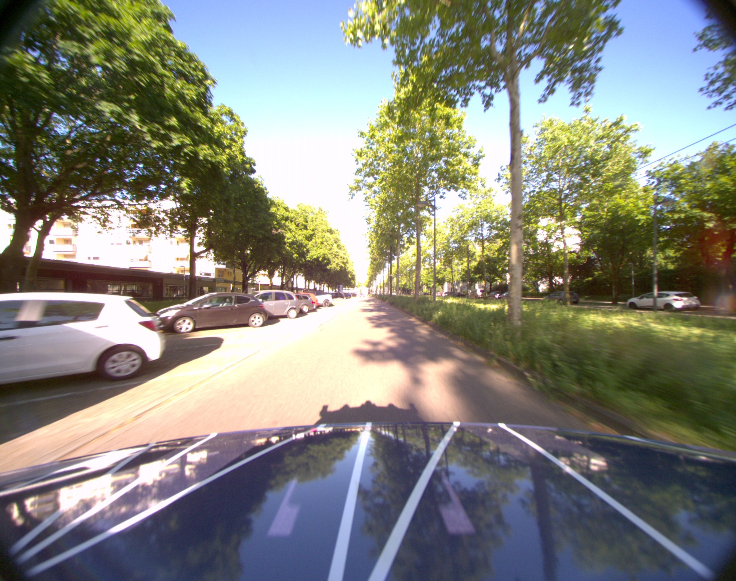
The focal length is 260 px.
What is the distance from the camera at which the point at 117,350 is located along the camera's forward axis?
14.5 ft

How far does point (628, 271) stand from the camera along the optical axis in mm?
32304

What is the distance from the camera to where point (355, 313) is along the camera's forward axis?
19.7m

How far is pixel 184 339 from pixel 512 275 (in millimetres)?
10287

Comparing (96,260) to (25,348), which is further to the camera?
(96,260)

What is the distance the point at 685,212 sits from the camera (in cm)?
1719

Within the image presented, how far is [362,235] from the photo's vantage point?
107ft

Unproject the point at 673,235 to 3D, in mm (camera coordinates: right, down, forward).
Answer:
(22587, -4278, 19188)

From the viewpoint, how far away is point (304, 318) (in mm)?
15645

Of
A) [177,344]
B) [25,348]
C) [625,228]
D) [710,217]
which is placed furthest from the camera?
[625,228]

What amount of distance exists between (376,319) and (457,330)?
312 inches

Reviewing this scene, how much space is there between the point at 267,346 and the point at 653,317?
52.4 ft

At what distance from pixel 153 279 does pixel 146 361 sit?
3438cm

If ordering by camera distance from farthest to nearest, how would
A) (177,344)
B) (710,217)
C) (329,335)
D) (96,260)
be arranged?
(96,260), (710,217), (329,335), (177,344)

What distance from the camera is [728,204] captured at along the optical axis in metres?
15.8

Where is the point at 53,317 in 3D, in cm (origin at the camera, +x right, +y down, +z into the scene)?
(-567, 43, 464)

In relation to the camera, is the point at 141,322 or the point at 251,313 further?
the point at 251,313

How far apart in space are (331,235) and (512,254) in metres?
49.8

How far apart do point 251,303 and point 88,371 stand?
670 cm

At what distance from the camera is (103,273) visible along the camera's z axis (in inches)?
933

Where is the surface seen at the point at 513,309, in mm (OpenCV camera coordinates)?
(3488, 398, 6258)

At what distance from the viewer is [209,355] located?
694cm

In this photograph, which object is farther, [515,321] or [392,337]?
[392,337]
